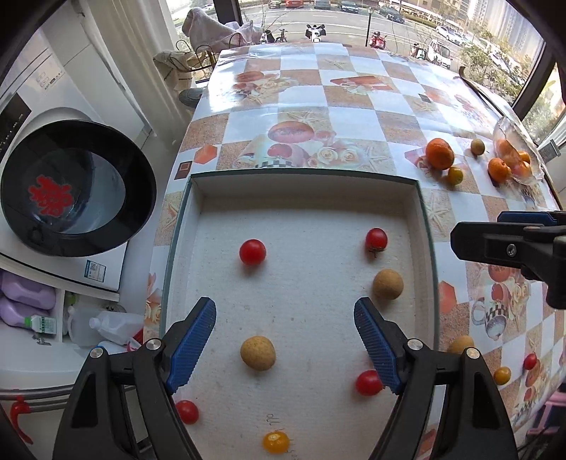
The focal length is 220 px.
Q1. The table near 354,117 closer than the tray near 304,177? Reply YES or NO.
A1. NO

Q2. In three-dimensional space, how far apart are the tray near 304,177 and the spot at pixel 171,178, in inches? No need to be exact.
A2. 6 in

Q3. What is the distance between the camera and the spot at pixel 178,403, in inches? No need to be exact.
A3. 5 in

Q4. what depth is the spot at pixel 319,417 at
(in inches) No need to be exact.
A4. 5 in

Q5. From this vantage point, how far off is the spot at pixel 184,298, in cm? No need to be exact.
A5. 18 cm

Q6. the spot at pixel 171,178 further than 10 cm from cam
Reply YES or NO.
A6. YES

